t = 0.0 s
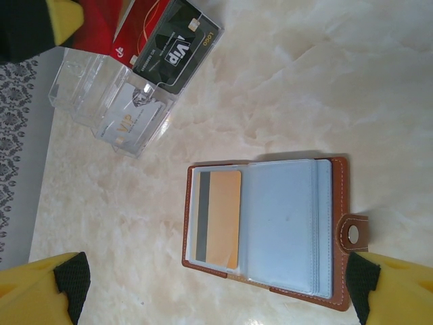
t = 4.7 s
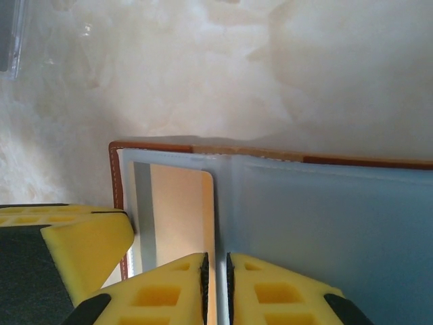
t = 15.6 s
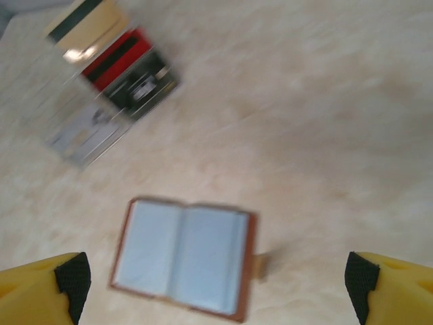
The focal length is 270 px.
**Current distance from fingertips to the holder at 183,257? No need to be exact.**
About 8 inches straight-line.

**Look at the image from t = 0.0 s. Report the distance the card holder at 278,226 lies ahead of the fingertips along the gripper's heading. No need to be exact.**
Approx. 4 inches.

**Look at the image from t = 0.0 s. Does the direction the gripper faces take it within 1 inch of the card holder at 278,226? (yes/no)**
no

